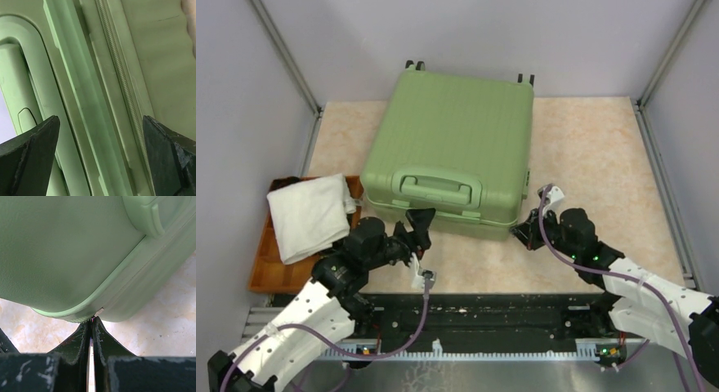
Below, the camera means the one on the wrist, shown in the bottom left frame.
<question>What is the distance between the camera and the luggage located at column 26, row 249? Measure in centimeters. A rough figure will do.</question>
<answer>It's 8 cm away.</answer>
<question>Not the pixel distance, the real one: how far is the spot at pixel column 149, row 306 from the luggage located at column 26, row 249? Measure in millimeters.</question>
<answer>Around 178 mm.</answer>
